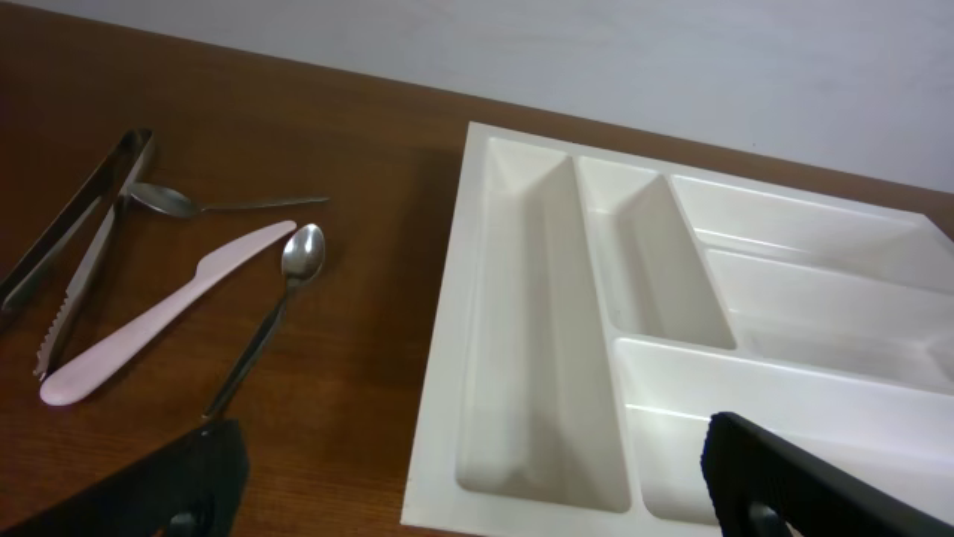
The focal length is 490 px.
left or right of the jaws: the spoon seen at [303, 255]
left
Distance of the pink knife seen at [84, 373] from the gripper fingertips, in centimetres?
23.5 centimetres
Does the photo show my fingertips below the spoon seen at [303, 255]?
yes
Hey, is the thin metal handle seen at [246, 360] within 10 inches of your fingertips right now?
yes
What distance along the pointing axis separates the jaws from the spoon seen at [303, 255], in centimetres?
20.9 centimetres
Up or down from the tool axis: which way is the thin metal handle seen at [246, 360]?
down
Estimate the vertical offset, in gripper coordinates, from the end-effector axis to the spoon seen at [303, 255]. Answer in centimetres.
down: 5.5 centimetres
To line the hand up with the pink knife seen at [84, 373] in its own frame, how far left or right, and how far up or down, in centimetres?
left: 19.0 centimetres, then down: 7.5 centimetres
